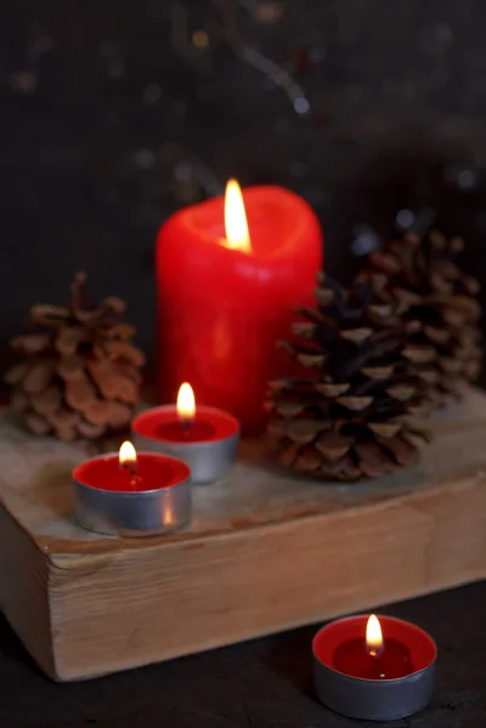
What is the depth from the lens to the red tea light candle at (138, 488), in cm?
67.5
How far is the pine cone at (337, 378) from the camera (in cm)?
71.7
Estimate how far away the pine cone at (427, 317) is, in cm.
81.3
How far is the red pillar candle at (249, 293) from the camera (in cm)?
76.0
